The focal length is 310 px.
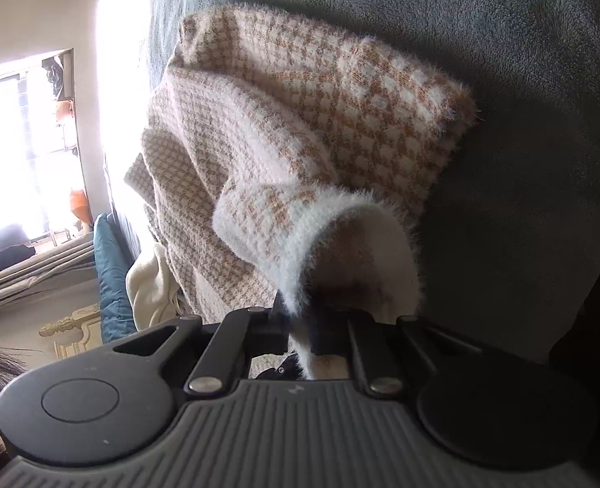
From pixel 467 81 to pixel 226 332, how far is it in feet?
0.463

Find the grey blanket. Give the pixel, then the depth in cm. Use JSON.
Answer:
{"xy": [516, 52], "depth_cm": 8.7}

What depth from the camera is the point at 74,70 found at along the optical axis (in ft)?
4.243

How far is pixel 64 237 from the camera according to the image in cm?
177.6

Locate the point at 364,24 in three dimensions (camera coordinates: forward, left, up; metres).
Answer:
(0.136, -0.036, 0.120)

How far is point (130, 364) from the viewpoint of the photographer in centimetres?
6.1

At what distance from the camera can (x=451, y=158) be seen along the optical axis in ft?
0.427

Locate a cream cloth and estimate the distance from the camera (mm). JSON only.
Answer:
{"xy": [151, 285], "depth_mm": 694}

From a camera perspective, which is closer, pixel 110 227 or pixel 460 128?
pixel 460 128

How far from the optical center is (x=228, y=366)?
67 mm

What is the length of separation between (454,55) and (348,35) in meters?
0.063

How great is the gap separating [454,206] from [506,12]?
0.328 feet

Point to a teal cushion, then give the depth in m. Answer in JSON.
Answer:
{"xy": [110, 269], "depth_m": 1.176}

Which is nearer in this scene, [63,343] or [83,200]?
[63,343]

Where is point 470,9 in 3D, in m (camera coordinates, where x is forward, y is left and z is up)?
(0.092, -0.078, 0.105)

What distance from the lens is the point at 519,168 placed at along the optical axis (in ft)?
0.351

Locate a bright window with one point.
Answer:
[16,154]

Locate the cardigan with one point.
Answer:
(290,113)

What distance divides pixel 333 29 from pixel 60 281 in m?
2.237

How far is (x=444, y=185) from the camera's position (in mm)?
137

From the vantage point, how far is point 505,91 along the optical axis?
0.325ft

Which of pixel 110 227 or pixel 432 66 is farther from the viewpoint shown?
pixel 110 227
